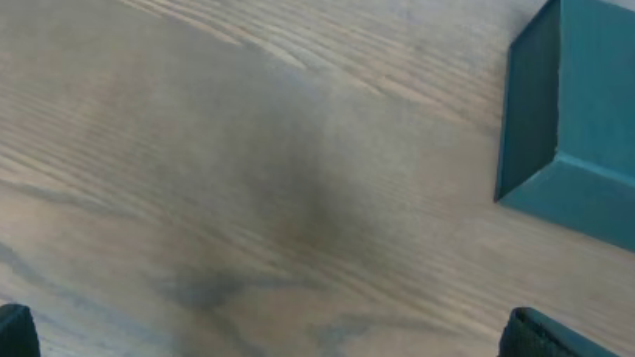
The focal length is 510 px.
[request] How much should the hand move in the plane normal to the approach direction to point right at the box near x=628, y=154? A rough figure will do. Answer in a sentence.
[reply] You'd move 250 millimeters to the right and 79 millimeters down.
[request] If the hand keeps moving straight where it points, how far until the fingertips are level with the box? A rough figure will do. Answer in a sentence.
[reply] I'd say 241 millimeters.
